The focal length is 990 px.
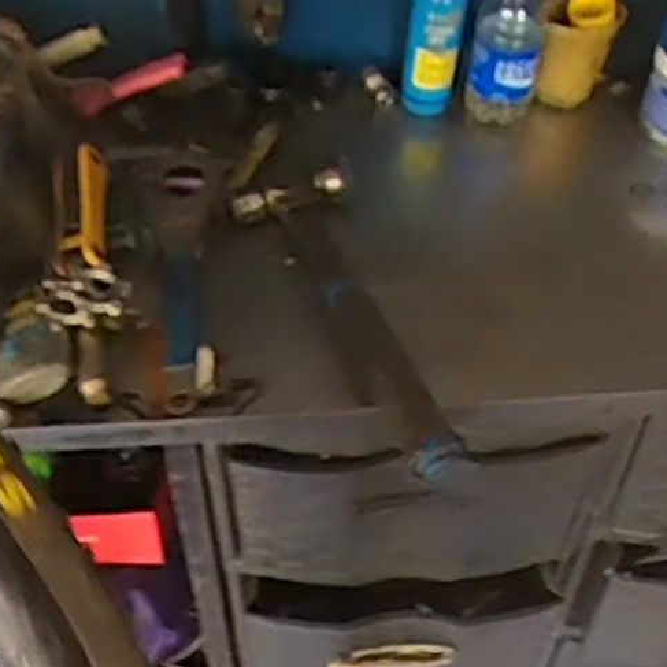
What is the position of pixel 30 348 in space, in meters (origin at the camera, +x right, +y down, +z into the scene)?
(-0.220, 0.011, 0.718)

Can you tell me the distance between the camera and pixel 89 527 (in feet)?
4.180

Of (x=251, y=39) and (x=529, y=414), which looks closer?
(x=529, y=414)

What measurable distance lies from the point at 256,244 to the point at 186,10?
23.7 centimetres

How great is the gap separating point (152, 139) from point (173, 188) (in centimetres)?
10.8

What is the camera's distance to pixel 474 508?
33.17 inches

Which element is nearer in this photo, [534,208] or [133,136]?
[133,136]

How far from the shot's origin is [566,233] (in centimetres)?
106.7

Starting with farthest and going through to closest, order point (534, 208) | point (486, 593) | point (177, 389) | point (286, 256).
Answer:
point (534, 208) > point (486, 593) > point (286, 256) > point (177, 389)

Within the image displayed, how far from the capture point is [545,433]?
77.4 centimetres

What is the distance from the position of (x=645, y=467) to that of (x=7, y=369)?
531 millimetres

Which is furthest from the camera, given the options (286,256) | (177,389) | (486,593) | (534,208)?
(534,208)

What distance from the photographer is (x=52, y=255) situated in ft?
2.481

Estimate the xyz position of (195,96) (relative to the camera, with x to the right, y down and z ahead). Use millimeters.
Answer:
(-131, -224, 950)

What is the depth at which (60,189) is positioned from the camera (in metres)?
0.814

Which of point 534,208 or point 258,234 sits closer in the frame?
point 258,234

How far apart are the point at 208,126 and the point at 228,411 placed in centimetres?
34.9

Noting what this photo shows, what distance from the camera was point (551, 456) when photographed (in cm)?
79.3

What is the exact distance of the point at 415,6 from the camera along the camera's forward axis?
2.990ft

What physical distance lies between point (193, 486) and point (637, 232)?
1.700ft

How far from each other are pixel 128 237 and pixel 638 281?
0.605 metres

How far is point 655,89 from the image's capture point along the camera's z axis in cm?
94.7

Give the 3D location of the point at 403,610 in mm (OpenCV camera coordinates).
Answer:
(67, 267, 949)
